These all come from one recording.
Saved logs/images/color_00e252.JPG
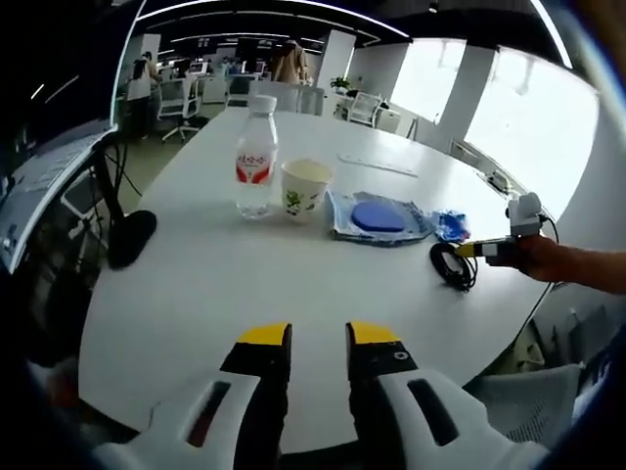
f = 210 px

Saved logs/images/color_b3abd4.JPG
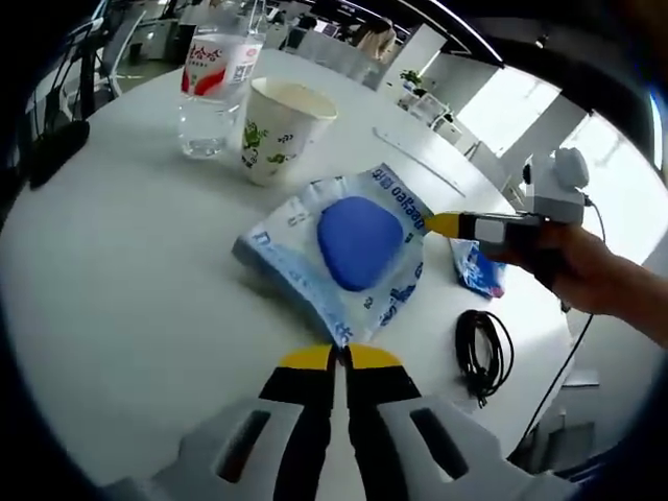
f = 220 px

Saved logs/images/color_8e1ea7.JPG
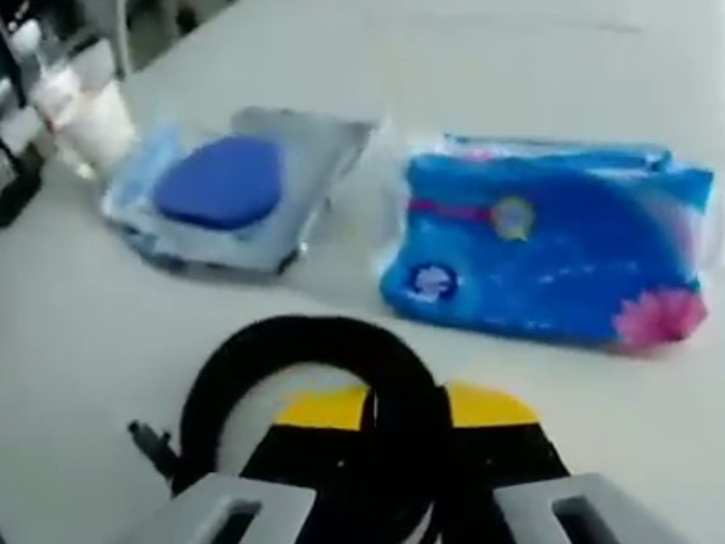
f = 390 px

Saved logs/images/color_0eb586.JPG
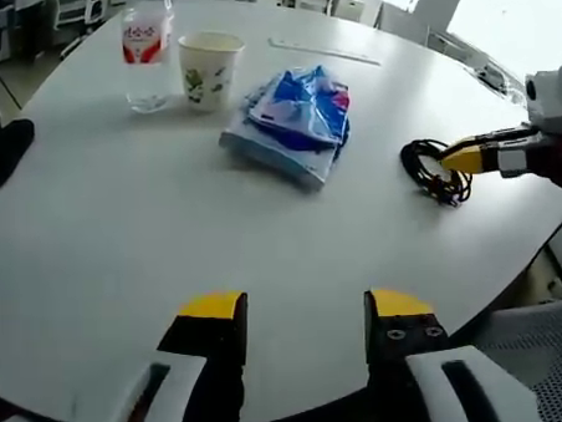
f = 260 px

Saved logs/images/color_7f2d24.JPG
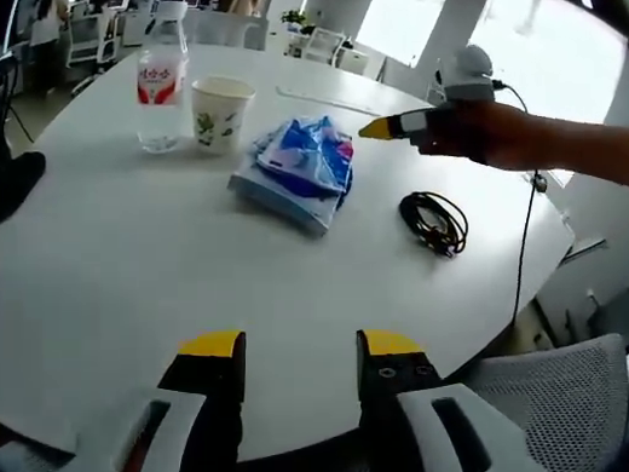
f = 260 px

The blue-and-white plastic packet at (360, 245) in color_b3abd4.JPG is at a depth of 0.18 m.
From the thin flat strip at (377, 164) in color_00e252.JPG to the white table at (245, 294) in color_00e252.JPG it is 0.54 m.
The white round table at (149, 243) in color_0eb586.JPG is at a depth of 0.17 m.
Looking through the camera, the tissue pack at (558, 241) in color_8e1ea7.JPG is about 0.14 m away.
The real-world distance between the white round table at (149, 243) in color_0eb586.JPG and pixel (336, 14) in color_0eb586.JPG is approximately 3.62 m.
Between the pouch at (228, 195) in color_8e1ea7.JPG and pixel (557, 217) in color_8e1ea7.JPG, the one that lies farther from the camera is the pouch at (228, 195) in color_8e1ea7.JPG.
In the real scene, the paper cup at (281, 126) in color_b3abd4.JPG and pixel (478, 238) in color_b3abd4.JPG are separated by 0.19 m, point to point.
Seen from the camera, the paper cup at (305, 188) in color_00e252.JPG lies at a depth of 0.27 m.
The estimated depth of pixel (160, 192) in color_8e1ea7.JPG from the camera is 0.24 m.
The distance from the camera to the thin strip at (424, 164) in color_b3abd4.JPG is 0.44 m.
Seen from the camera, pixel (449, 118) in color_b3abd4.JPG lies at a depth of 2.64 m.
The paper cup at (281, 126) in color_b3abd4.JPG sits 0.13 m from the camera.
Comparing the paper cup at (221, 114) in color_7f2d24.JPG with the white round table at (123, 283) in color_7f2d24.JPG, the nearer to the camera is the white round table.
